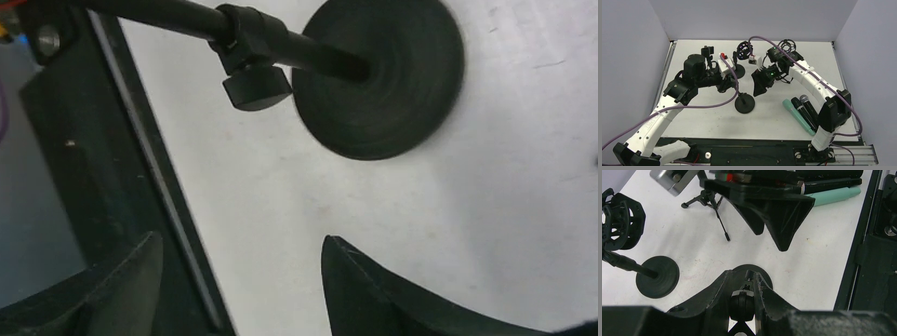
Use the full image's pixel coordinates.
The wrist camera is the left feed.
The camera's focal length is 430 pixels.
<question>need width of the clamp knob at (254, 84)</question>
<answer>1.0 inches</answer>
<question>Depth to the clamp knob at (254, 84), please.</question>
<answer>6.6 inches</answer>
